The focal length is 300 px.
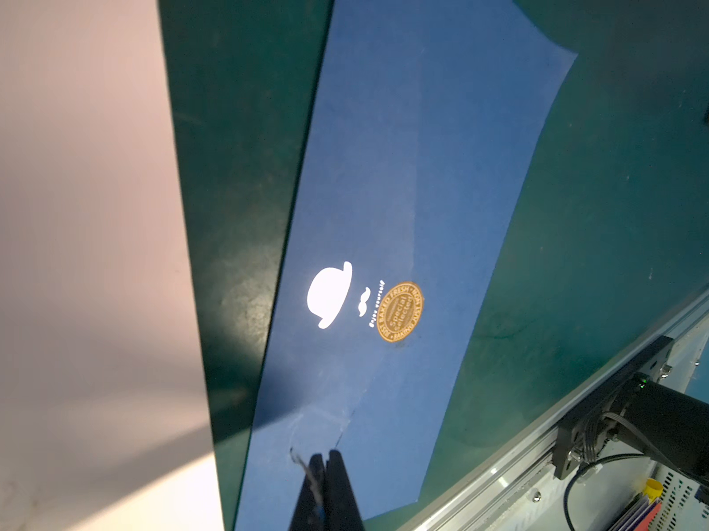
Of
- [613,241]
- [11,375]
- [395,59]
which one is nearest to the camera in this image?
[11,375]

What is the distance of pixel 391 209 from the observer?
0.114 meters

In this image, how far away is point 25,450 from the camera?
0.215 feet

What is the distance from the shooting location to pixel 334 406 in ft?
0.402

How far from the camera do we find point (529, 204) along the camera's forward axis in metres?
0.161

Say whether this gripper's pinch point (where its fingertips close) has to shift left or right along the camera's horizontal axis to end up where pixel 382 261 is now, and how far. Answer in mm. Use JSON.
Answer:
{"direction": "right", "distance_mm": 19}

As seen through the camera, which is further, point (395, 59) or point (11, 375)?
point (395, 59)

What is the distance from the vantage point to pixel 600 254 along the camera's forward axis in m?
0.222

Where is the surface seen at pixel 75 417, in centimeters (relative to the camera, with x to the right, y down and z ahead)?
(-7.6, 3.8, 7.1)

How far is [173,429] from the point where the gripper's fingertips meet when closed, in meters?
0.049

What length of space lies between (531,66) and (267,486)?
0.634ft

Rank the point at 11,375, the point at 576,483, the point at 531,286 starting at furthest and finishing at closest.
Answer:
the point at 576,483, the point at 531,286, the point at 11,375

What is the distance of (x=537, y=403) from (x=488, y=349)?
103 mm

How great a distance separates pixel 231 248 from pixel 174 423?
5.5 centimetres

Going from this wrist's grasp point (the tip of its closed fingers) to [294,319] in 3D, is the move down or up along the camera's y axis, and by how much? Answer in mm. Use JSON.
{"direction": "up", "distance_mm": 40}

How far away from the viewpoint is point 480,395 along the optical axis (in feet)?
0.612

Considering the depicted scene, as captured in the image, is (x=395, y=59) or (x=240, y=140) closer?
(x=240, y=140)

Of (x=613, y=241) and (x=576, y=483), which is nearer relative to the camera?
(x=613, y=241)

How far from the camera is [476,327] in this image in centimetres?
16.4

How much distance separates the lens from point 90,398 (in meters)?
0.072

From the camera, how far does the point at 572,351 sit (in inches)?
9.62

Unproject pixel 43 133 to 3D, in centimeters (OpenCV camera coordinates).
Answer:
(-6.5, -2.6, 5.8)

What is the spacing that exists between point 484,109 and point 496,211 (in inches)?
1.65

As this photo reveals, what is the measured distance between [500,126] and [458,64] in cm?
3.4

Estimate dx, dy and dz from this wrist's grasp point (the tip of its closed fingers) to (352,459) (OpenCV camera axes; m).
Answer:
(0.008, 0.029, 0.046)

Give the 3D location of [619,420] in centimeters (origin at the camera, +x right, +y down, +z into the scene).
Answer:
(24.6, 13.6, 29.4)

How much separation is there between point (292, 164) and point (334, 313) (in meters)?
0.051
